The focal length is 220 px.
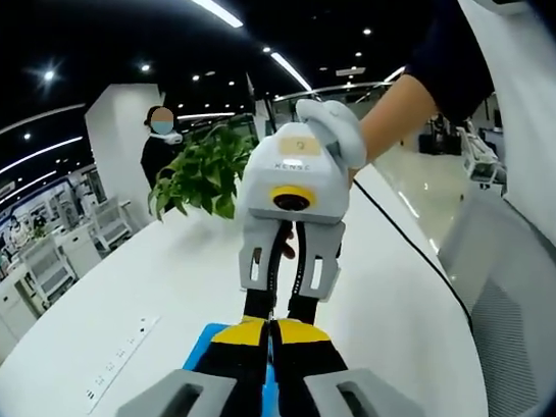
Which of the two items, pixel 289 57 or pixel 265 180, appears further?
pixel 289 57

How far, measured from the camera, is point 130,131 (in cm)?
249.4

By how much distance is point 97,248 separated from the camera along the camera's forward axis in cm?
193.4

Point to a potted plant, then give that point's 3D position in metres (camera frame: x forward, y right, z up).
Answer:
(202, 176), at (0.575, -0.210, 0.091)

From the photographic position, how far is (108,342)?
0.935 feet

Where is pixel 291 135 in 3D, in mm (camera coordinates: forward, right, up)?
(125, 8, 45)

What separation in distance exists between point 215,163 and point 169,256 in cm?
33.2

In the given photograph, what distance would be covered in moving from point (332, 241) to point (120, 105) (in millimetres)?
3552

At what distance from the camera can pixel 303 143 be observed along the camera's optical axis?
12.1cm

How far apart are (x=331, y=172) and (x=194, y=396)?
0.120m

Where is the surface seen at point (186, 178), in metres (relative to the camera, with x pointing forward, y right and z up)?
(0.593, -0.270, 0.091)

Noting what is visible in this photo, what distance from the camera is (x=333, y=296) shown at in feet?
1.140

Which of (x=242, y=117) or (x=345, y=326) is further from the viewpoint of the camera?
(x=242, y=117)

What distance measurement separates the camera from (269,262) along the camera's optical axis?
0.164 metres

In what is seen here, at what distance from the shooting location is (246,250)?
168mm

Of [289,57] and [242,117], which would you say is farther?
[242,117]

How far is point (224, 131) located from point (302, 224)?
0.576m

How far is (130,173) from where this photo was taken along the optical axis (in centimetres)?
253.1
